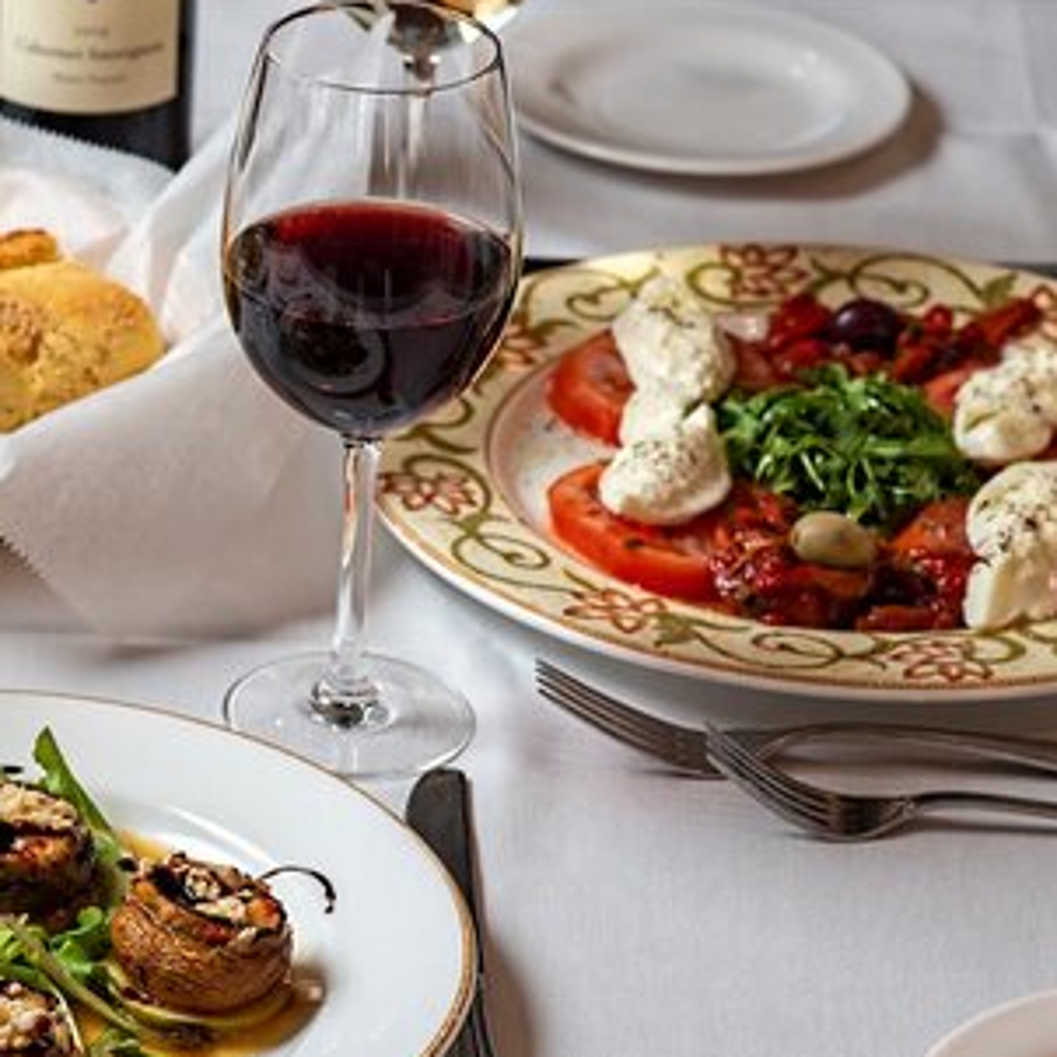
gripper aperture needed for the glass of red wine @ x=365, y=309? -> 0.07 metres.
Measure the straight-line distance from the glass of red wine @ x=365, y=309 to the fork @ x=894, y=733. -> 0.20 metres.
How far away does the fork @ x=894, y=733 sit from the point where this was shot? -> 1.40 metres.
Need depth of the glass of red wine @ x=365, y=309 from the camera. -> 1.34 metres.
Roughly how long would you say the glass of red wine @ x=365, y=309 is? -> 0.21 metres.
